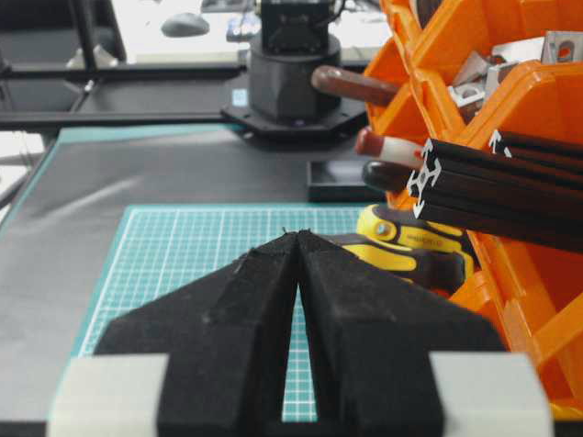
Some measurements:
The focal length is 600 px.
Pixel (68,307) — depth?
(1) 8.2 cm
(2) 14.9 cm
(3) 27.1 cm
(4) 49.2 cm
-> 4
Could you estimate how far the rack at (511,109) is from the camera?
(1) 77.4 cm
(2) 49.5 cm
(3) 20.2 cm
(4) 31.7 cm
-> 3
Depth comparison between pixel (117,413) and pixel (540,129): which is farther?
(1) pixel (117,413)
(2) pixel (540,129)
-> 2
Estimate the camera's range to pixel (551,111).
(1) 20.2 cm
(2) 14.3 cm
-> 1
